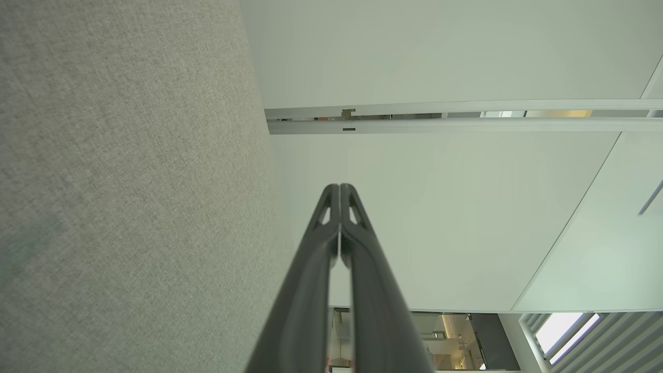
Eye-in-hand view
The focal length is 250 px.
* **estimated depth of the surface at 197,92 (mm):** 223
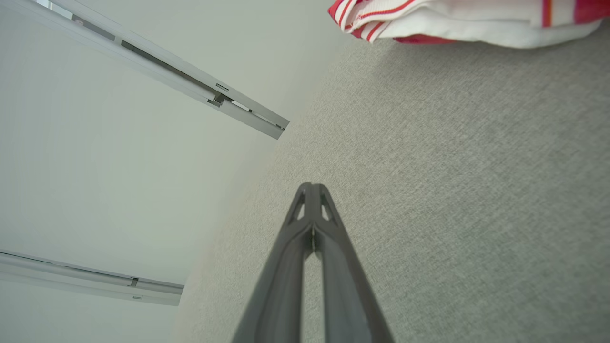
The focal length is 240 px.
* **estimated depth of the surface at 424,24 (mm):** 117
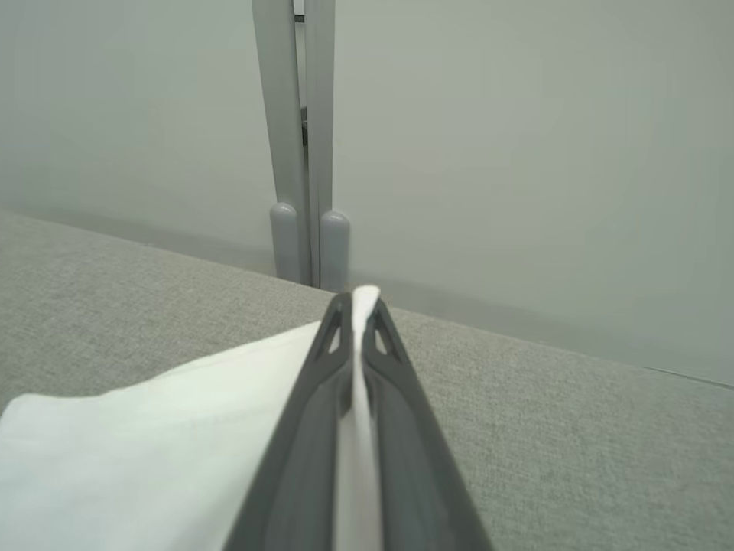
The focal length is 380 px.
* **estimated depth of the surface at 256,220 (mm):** 527
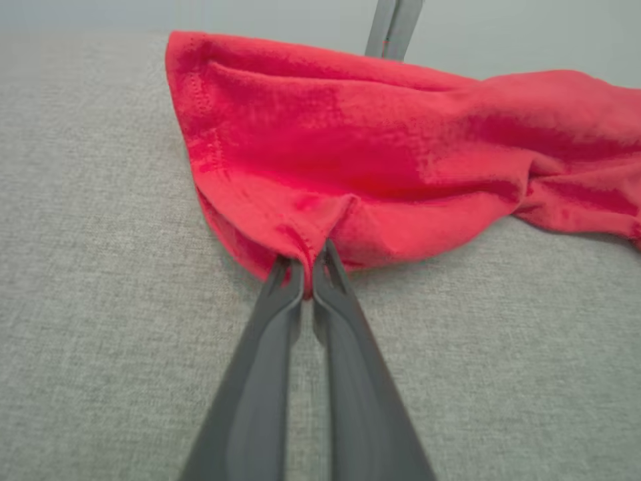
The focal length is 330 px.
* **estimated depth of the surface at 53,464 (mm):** 91
